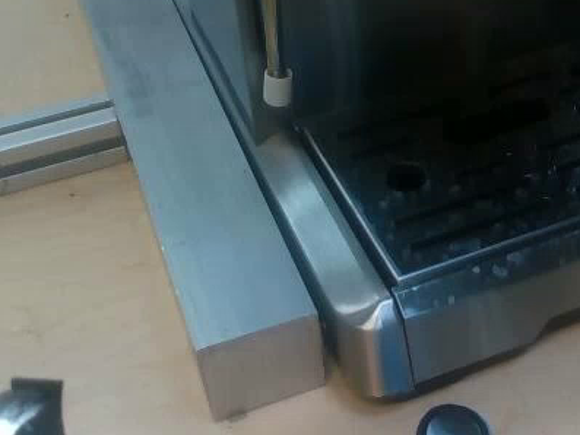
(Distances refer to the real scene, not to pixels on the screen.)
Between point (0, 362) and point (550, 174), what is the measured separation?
0.863 ft

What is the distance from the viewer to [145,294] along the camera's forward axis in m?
0.438

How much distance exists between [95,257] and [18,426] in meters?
0.360

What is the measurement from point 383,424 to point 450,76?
17.7 centimetres

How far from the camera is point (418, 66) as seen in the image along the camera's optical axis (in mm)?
431

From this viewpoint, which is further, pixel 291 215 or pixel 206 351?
pixel 291 215

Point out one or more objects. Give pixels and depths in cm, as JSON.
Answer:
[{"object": "square aluminium bar", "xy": [193, 259], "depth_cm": 38.0}, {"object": "steam wand", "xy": [271, 10], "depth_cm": 37.6}]

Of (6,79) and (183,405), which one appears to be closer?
(183,405)

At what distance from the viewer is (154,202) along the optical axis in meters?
0.408

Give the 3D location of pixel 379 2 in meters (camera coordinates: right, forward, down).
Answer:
(0.040, 0.399, -0.097)

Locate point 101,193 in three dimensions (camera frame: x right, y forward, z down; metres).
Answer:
(-0.103, 0.493, -0.013)

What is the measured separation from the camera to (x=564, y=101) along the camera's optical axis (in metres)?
0.423

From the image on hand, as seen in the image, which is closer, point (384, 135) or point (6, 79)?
point (384, 135)

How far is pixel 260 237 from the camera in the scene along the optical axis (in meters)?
0.385

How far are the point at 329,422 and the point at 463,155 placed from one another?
0.134 metres

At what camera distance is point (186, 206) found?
15.86 inches

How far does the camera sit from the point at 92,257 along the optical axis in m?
0.458

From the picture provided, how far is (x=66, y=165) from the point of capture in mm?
499
